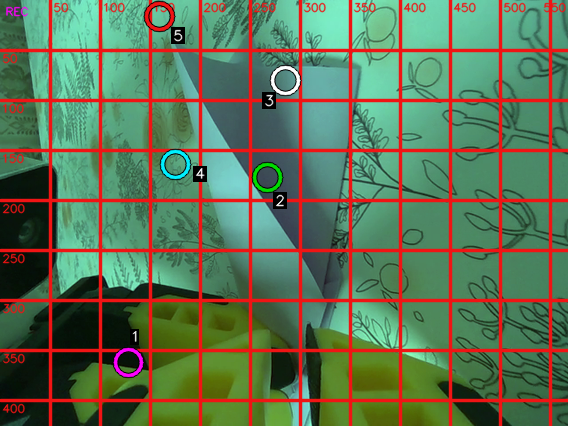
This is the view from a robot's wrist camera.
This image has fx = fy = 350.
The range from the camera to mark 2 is 4.8 inches.
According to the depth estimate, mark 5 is 7.6 inches from the camera.
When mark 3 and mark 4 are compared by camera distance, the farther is mark 4.
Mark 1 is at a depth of 5.3 inches.
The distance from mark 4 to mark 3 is 4.1 inches.
